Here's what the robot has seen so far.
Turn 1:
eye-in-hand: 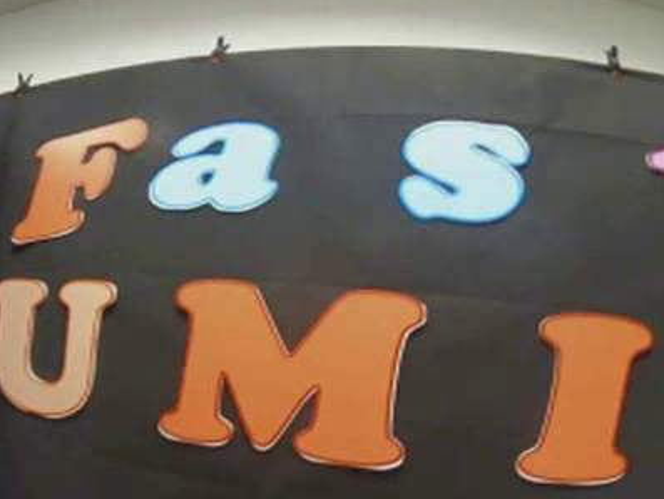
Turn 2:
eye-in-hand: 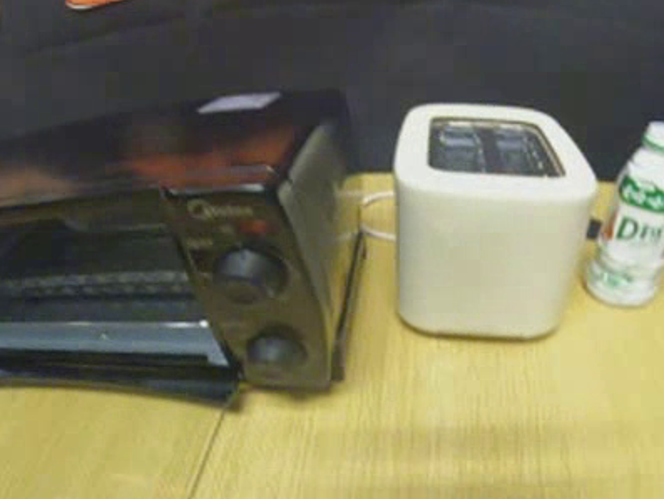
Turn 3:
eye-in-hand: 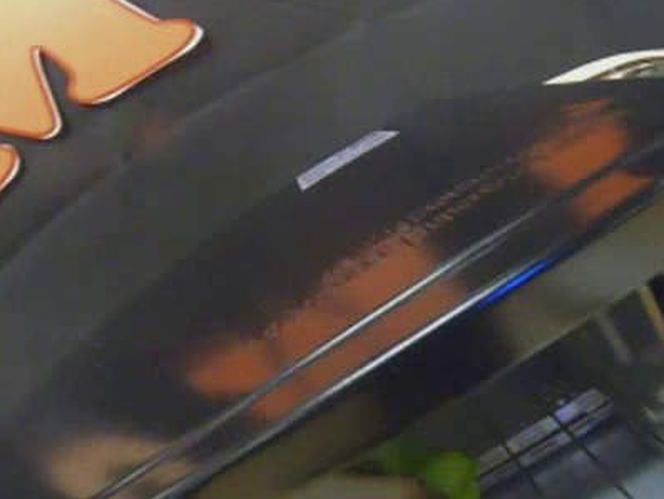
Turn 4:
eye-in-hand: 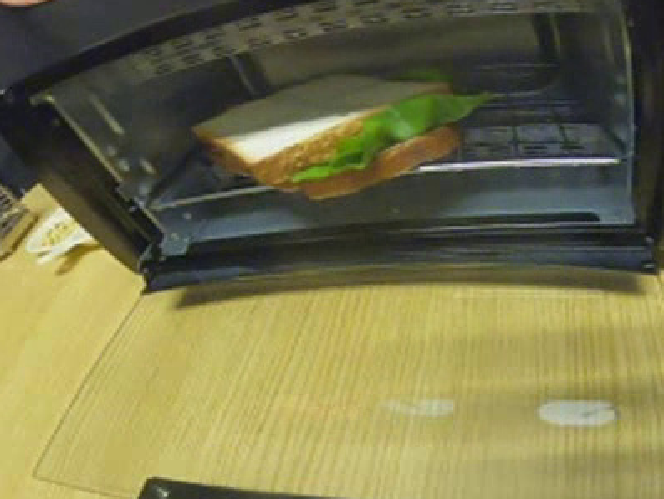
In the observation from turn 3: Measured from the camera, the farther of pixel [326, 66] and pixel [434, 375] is pixel [326, 66].
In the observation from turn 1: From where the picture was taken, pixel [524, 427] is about 69.3 cm away.
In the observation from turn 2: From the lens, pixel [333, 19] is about 57.4 cm away.
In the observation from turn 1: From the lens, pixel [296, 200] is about 88.4 cm away.
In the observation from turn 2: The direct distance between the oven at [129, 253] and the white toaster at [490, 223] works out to 30.3 cm.
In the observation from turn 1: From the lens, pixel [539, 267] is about 78.2 cm away.
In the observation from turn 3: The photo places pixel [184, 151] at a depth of 48.8 cm.
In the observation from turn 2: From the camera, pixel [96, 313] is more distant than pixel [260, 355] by 11.0 cm.
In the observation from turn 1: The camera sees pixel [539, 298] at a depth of 76.4 cm.
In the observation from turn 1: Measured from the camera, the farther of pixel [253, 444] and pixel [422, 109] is pixel [422, 109].
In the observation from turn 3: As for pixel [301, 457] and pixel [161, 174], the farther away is pixel [161, 174].
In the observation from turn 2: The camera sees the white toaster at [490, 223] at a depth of 31.5 cm.
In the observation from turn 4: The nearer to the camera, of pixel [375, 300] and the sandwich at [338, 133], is the sandwich at [338, 133].
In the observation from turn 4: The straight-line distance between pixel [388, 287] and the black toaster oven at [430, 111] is 11.4 cm.
